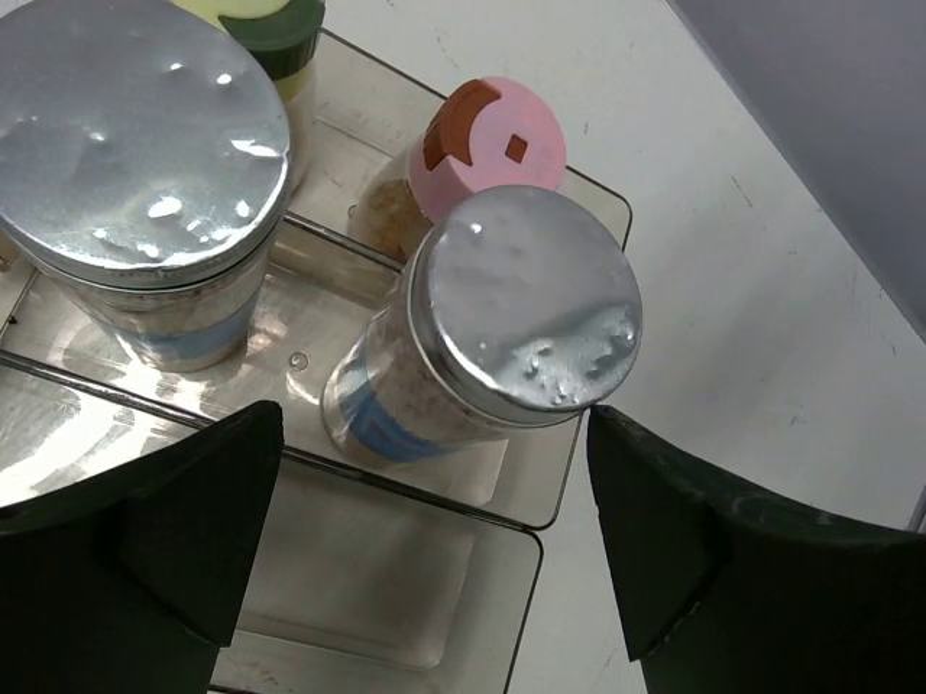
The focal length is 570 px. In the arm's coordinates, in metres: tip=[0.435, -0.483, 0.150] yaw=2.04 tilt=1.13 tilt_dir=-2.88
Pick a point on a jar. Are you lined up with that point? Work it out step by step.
Jar: at (507, 328)
Spot straight below the gripper: (431, 416)
Gap right in the picture ≈ 0.008 m
Gap up in the picture ≈ 0.018 m
Picture right, in the arm's axes = (cos(yaw), sin(yaw)) = (cos(2.04), sin(2.04)) = (-0.452, 0.892)
Picture up, in the arm's axes = (-sin(yaw), cos(yaw)) = (-0.892, -0.452)
Move = gap right × picture right + gap up × picture up = 0.008 × (-0.452, 0.892) + 0.018 × (-0.892, -0.452) = (-0.020, -0.001) m
New position = tip + move = (0.435, -0.483) + (-0.020, -0.001) = (0.415, -0.484) m
Length of the move = √((-0.020)² + (-0.001)²) = 0.02002 m
Lined up (within 0.02 m)? 0.02002 ≥ 0.02, so no
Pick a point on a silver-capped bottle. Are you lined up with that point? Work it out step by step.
Silver-capped bottle: at (146, 130)
Spot straight below the gripper: (431, 416)
Gap right in the picture ≈ -0.069 m
Gap up in the picture ≈ 0.048 m
Picture right, in the arm's axes = (cos(yaw), sin(yaw)) = (cos(2.04), sin(2.04)) = (-0.452, 0.892)
Picture up, in the arm's axes = (-sin(yaw), cos(yaw)) = (-0.892, -0.452)
Move = gap right × picture right + gap up × picture up = -0.069 × (-0.452, 0.892) + 0.048 × (-0.892, -0.452) = (-0.012, -0.083) m
New position = tip + move = (0.435, -0.483) + (-0.012, -0.083) = (0.423, -0.566) m
Length of the move = √((-0.012)² + (-0.083)²) = 0.084 m
Lined up (within 0.02 m)? 0.084 ≥ 0.02, so no
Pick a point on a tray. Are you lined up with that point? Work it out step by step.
Tray: at (326, 285)
Spot straight below the gripper: (431, 416)
Gap right in the picture ≈ -0.008 m
Gap up in the picture ≈ 0.072 m
Picture right, in the arm's axes = (cos(yaw), sin(yaw)) = (cos(2.04), sin(2.04)) = (-0.452, 0.892)
Picture up, in the arm's axes = (-sin(yaw), cos(yaw)) = (-0.892, -0.452)
Move = gap right × picture right + gap up × picture up = -0.008 × (-0.452, 0.892) + 0.072 × (-0.892, -0.452) = (-0.061, -0.040) m
New position = tip + move = (0.435, -0.483) + (-0.061, -0.040) = (0.374, -0.523) m
Length of the move = √((-0.061)² + (-0.040)²) = 0.073 m
Lined up (within 0.02 m)? 0.073 ≥ 0.02, so no
